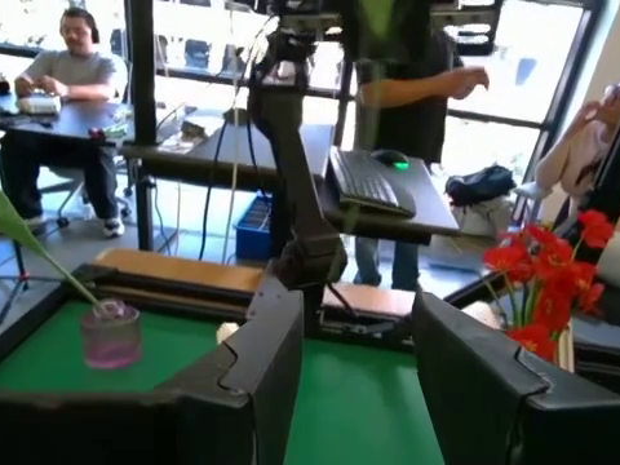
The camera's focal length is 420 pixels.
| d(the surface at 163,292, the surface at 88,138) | 1.28 metres |
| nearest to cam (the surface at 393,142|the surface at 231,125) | the surface at 231,125 |
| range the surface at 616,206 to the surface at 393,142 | 0.96 metres |
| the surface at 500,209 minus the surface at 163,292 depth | 2.28 metres |
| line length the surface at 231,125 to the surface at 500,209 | 2.42 metres |
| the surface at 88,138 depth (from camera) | 1.69 metres |
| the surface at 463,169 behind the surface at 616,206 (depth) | 2.78 metres |
